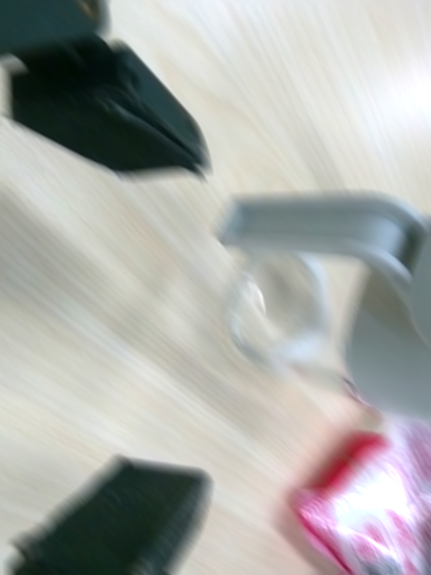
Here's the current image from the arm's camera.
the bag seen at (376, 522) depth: 24 cm
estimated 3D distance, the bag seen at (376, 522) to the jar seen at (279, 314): 15 cm
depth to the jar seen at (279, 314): 22 cm
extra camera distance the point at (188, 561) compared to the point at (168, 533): 12 cm
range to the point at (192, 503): 9 cm
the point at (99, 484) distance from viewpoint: 9 cm
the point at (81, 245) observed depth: 14 cm
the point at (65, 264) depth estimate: 13 cm
